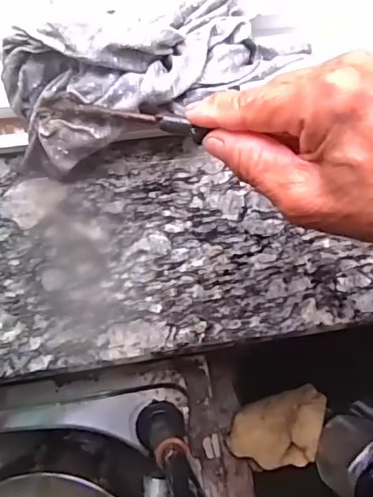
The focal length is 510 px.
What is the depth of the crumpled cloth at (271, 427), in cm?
43.8
